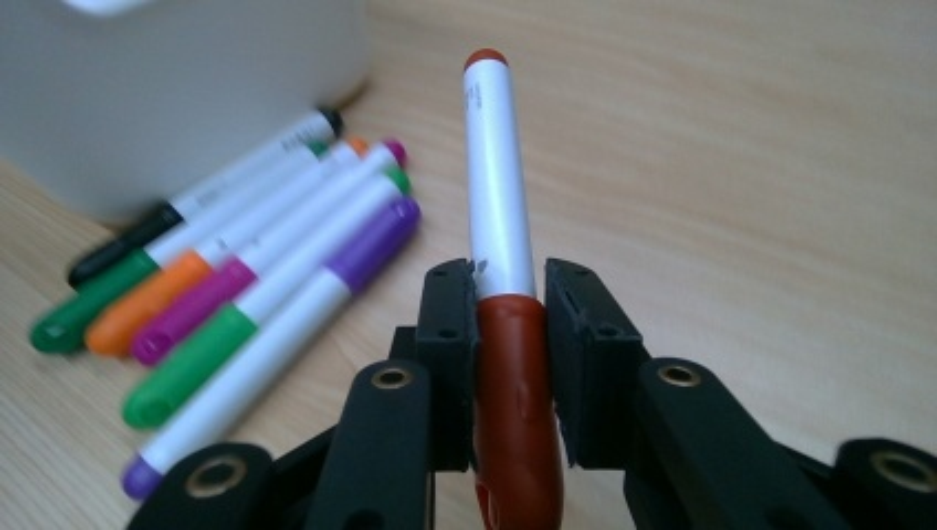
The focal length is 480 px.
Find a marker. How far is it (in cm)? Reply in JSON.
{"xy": [208, 414], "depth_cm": 14.9}
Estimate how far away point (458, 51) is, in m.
0.289
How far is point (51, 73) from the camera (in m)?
0.153
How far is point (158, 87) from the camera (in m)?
0.177
